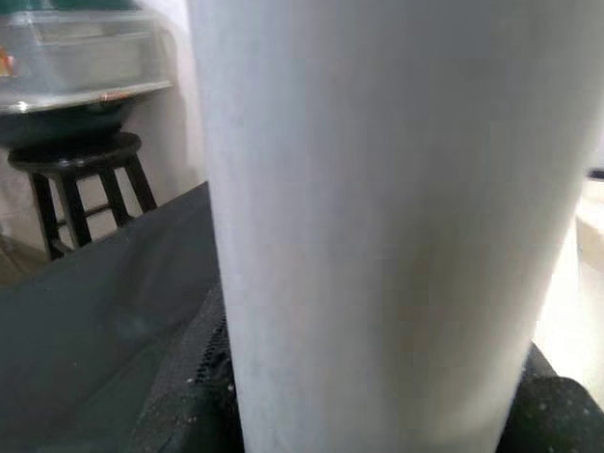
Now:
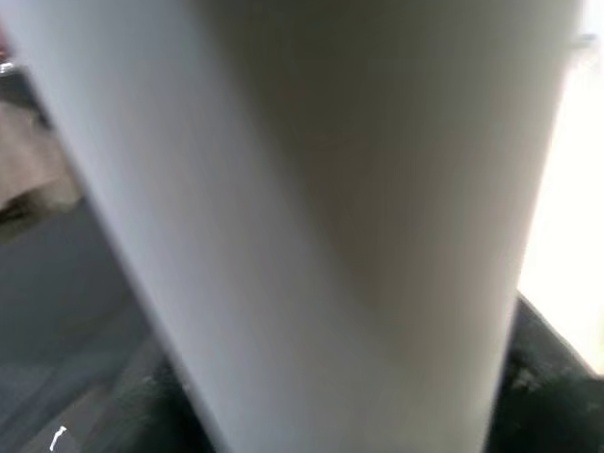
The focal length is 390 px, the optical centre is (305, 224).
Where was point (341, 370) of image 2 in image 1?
out of view
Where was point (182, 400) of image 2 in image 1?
on the gripper
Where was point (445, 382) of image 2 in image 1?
out of view
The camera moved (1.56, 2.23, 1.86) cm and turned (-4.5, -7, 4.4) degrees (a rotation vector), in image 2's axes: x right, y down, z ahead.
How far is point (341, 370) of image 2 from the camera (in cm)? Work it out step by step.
Same point in image 1: out of view, so can't triangulate
Depth by eye ≈ 5.4 cm
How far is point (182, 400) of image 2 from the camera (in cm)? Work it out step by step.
Same point in image 1: it moves with the camera, so can't triangulate
Depth by eye ≈ 6.2 cm
